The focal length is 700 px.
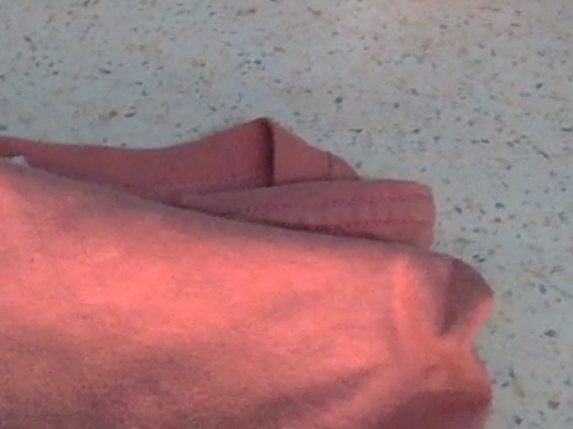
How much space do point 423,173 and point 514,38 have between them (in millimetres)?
101

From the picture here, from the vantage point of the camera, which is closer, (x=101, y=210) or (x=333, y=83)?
(x=101, y=210)

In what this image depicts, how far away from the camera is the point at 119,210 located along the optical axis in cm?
19.6

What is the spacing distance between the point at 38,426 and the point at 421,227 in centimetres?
12.6

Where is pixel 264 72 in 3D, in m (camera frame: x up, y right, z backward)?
(0.058, -0.009, -0.281)

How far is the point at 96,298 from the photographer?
0.19 meters

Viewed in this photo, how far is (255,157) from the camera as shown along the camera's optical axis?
0.24 metres

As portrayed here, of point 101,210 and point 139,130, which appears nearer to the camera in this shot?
point 101,210

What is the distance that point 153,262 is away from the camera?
0.19 m

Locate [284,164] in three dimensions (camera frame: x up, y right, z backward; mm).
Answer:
(17, -1, -238)

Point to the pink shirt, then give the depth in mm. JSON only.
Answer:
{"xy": [72, 334], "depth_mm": 186}

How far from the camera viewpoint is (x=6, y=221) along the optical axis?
0.19 m

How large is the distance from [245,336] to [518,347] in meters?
0.09

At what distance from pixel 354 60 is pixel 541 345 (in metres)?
0.13

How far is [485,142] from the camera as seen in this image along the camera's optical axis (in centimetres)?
27.7

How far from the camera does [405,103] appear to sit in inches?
11.12

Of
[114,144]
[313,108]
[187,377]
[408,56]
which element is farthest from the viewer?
[408,56]

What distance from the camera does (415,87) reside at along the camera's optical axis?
0.29 meters
